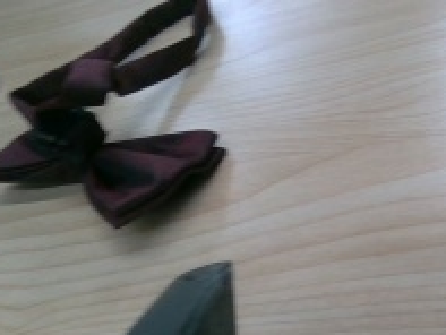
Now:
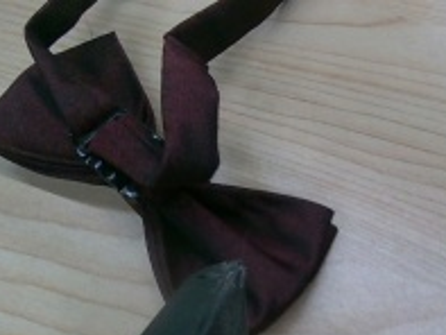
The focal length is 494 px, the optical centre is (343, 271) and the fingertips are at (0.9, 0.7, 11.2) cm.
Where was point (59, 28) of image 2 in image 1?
[43, 96]
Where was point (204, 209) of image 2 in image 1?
[120, 149]
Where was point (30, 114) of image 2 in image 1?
[17, 150]
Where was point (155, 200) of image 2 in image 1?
[89, 158]
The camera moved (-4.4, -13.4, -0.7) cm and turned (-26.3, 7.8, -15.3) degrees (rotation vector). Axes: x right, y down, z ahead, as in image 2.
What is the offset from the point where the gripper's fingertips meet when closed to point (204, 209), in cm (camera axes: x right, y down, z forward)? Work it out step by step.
Same point in image 1: (120, 149)
Lens distortion: small
Corrected for the turn = (120, 149) rotated by (26.3, -7.8, 15.3) degrees = (39, -271)
Shift in y = -271 - 209 = -480 px
Pixels from centre = -271 - 271 = -542 px
Depth = (focal length * move down - pixels from centre * move ahead) / shift = (494 * (-13.4) - (-542) * (-0.7)) / (-480) = (-6619.6 - 379.4) / (-480) = -6999 / (-480) = 14.6 cm
Right of the camera = (x - centre x) * depth / focal length = (204 - 343) * 14.6 / 494 = -4.1 cm
Down from the camera = (y - centre y) * depth / focal length = (209 - 271) * 14.6 / 494 = -1.8 cm
From the fingertips = (right, down, depth) - fingertips = (-4.1, -1.8, 14.6) - (0.9, 0.7, 11.2) = (-5.0, -2.5, 3.4) cm
Is that point where the fingertips would close? no
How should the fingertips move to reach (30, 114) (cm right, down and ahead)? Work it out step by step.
Same point in image 1: (17, 150)
Lens distortion: small
Corrected for the turn = (17, 150) rotated by (26.3, -7.8, 15.3) degrees = (-129, -337)
Shift in y = -337 - 114 = -451 px
Pixels from centre = -337 - 271 = -608 px
Depth = (focal length * move down - pixels from centre * move ahead) / shift = (494 * (-13.4) - (-608) * (-0.7)) / (-451) = (-6619.6 - 425.6) / (-451) = -7045.2 / (-451) = 15.6 cm
Right of the camera = (x - centre x) * depth / focal length = (30 - 343) * 15.6 / 494 = -9.9 cm
Down from the camera = (y - centre y) * depth / focal length = (114 - 271) * 15.6 / 494 = -5.0 cm
From the fingertips = (right, down, depth) - fingertips = (-9.9, -5.0, 15.6) - (0.9, 0.7, 11.2) = (-10.8, -5.7, 4.4) cm
Is that point where the fingertips would close? no
